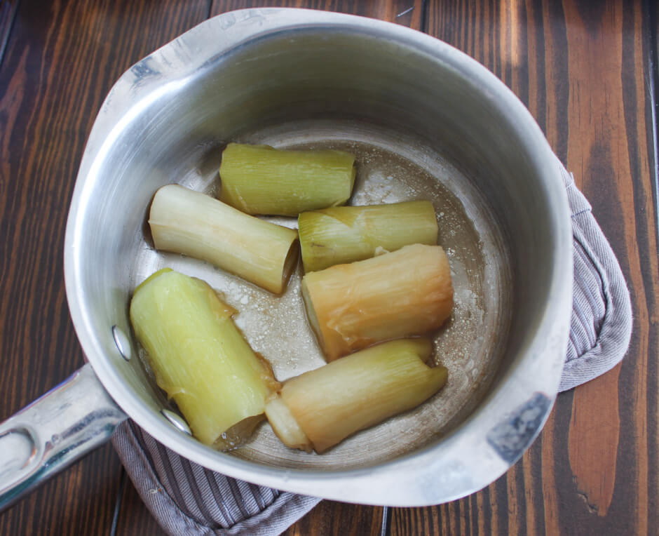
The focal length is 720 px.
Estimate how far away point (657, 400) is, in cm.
32.8
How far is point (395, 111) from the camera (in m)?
0.349
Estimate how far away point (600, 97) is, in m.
0.361
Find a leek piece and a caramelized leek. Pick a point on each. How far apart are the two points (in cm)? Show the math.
Leek piece: pixel (200, 354), depth ≈ 30.6 cm
Caramelized leek: pixel (355, 392), depth ≈ 30.4 cm
Offset in the image plane ≈ 6.8 cm
Depth offset = 30.6 - 30.4 = 0.2 cm
Distance = √(offset in the image plane² + depth offset²) = √(6.8² + 0.2²) = 6.8 cm
